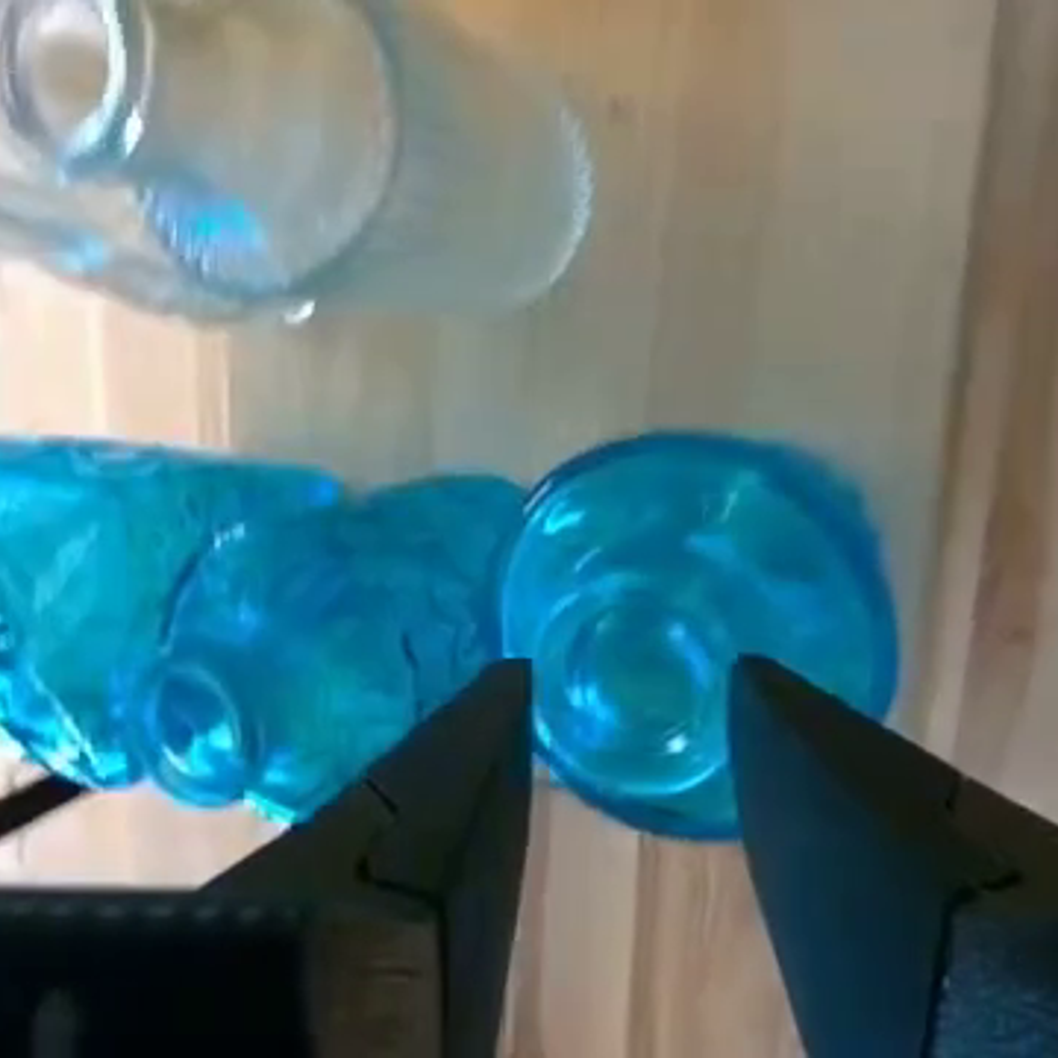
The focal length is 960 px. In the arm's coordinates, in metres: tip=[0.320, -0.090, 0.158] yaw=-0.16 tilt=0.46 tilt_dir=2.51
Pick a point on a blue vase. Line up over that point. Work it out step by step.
Blue vase: pixel (692, 624)
Where the gripper would land: (728, 629)
Gap right in the image ≈ -0.004 m
Gap up in the image ≈ 0.000 m
Image right, in the arm's axes = (cos(yaw), sin(yaw)) = (cos(-0.16), sin(-0.16)) = (0.987, -0.159)
Image up, in the arm's axes = (-sin(yaw), cos(yaw)) = (0.159, 0.987)
Move = gap right × image right + gap up × image up = -0.004 × (0.987, -0.159) + 0.000 × (0.159, 0.987) = (-0.004, 0.001) m
New position = tip + move = (0.320, -0.090) + (-0.004, 0.001) = (0.316, -0.089) m
Distance to move = √((-0.004)² + 0.001²) = 0.004 m
Already lined up (within 0.02 m)? 0.004 < 0.02, so yes
